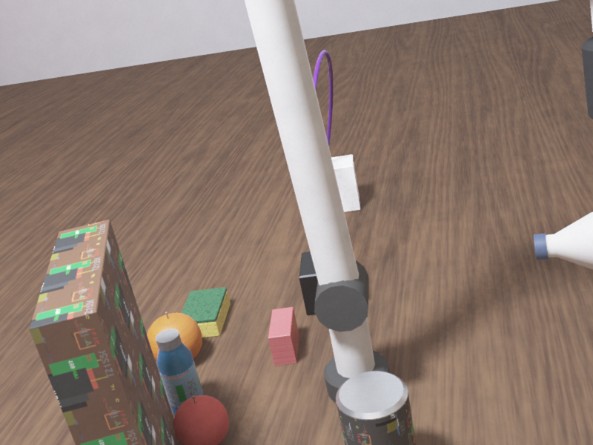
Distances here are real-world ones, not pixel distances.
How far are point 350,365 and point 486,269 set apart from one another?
355 mm

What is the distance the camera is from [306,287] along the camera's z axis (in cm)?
105.7

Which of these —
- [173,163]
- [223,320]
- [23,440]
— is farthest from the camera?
[173,163]

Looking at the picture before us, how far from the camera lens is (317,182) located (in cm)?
76.0

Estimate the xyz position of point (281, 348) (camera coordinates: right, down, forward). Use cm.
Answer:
(-2.1, 17.3, 96.4)

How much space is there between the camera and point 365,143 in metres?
1.761

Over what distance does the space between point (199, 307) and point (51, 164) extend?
121.8cm

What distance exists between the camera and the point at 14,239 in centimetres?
160.9

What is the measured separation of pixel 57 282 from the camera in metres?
0.641

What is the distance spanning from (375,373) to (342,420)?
0.063 metres

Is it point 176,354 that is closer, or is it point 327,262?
point 327,262

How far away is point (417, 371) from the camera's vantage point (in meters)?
0.908

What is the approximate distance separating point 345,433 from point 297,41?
40.0 centimetres

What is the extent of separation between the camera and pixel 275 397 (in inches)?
35.98

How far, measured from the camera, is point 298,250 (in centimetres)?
129.0

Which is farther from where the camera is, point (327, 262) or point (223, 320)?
point (223, 320)

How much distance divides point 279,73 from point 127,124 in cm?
179.0

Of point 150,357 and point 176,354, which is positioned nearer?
point 150,357

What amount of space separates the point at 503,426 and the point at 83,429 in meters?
0.457

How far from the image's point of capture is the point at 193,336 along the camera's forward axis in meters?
0.996

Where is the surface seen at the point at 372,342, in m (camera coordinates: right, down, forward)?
(0.106, 0.167, 0.986)

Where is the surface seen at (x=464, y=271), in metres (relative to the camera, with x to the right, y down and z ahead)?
(0.265, 0.078, 1.113)

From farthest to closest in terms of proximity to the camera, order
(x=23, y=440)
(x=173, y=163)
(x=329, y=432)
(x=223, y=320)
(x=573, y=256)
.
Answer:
(x=173, y=163)
(x=223, y=320)
(x=23, y=440)
(x=329, y=432)
(x=573, y=256)
